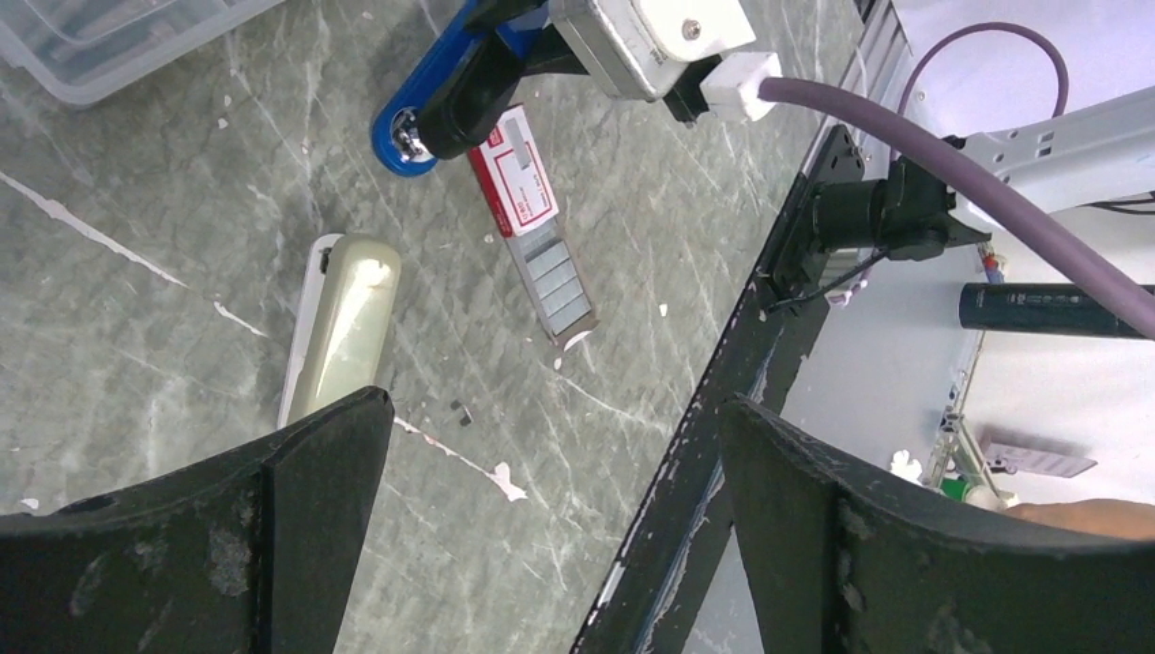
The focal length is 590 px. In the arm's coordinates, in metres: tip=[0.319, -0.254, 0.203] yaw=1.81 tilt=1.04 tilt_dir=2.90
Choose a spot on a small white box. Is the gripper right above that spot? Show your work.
Small white box: pixel (507, 157)
Spot straight below the gripper: (363, 363)
Error right in the picture: about 0.088 m
Error up in the picture: about 0.112 m
Picture right, in the arm's axes = (cos(yaw), sin(yaw)) = (cos(1.81), sin(1.81)) = (-0.237, 0.972)
Picture up, in the arm's axes = (-sin(yaw), cos(yaw)) = (-0.972, -0.237)
Move = error right * picture right + error up * picture up = 0.088 * (-0.237, 0.972) + 0.112 * (-0.972, -0.237) = (-0.130, 0.059) m
New position = tip + move = (0.319, -0.254) + (-0.130, 0.059) = (0.189, -0.195) m
Distance to move = sqrt((-0.130)^2 + 0.059^2) = 0.143 m
Lined up (within 0.02 m)? 0.143 >= 0.02, so no
